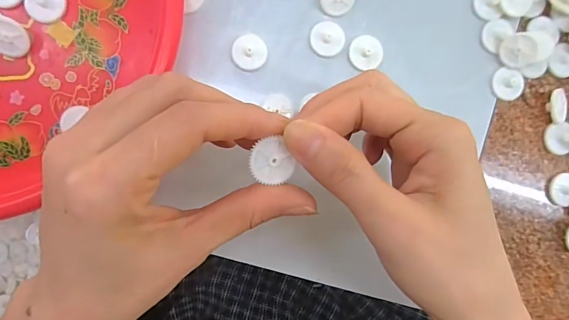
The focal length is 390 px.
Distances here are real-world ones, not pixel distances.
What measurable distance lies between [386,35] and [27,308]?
0.786 ft

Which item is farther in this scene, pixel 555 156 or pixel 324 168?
pixel 555 156

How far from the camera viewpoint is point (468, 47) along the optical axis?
255mm

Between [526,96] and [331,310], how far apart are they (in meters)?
0.228

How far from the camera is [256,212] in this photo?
0.541 feet

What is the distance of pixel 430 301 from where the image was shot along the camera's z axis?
158mm

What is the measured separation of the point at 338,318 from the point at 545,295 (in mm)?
158

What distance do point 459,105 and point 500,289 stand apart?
0.434ft

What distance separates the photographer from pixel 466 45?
255 millimetres

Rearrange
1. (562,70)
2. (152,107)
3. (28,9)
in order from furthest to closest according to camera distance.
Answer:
(562,70), (28,9), (152,107)

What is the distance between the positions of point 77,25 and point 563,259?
13.54 inches

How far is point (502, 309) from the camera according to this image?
16.1 cm

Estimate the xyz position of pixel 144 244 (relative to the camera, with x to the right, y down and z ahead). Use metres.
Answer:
(-0.053, 0.032, 0.150)

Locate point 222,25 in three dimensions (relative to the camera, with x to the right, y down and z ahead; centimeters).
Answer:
(-3.8, -8.3, 24.1)

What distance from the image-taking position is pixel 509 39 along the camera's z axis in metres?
0.247

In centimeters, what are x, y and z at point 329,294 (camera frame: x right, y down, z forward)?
(3.9, 11.9, 34.6)

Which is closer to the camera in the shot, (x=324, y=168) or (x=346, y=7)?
(x=324, y=168)

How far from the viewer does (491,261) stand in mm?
156

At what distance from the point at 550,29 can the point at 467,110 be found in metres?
0.074

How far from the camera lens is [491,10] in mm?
252

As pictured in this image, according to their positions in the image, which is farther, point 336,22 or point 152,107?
point 336,22

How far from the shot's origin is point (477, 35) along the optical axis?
0.255 m

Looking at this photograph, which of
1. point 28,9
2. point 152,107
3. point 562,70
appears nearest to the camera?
point 152,107
